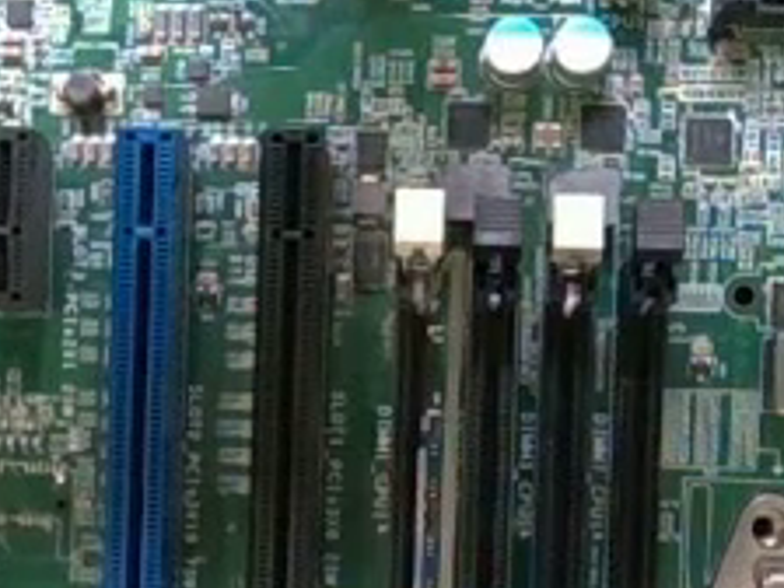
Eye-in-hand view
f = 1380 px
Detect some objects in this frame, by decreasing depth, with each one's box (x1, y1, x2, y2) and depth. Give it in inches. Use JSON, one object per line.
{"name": "cylindrical capacitor", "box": [480, 14, 546, 91], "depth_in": 7.4}
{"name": "cylindrical capacitor", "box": [546, 14, 616, 91], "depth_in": 7.3}

